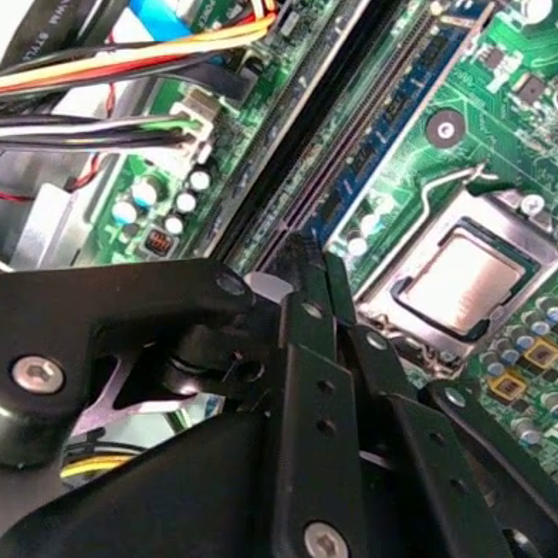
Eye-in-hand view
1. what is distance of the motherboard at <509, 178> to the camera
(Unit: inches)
7.1
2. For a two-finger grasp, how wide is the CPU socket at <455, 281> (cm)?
5.9
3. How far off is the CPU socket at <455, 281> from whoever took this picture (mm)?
194
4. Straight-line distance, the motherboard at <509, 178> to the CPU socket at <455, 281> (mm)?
38
